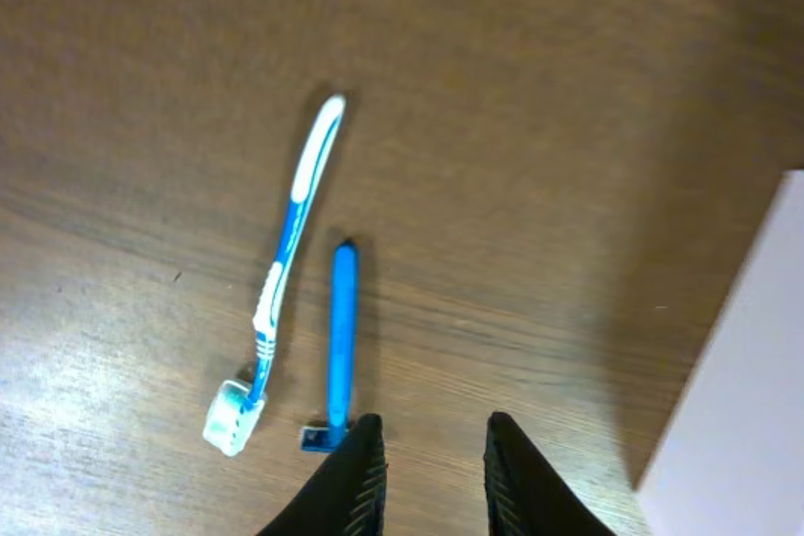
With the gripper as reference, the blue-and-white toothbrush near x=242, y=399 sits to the left.
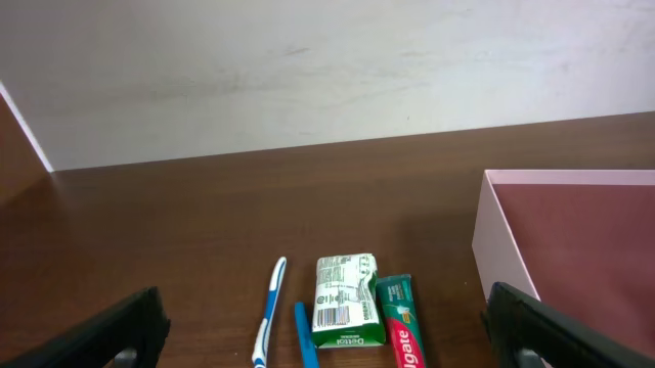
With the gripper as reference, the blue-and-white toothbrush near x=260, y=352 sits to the left.
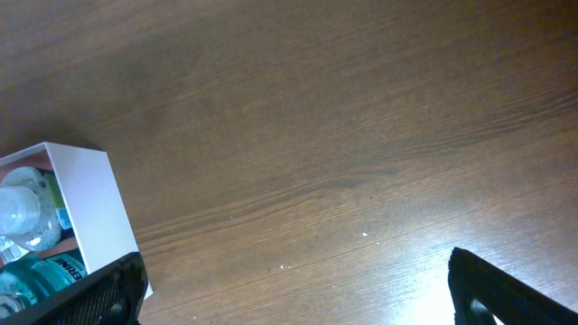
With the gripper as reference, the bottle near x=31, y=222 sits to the left.
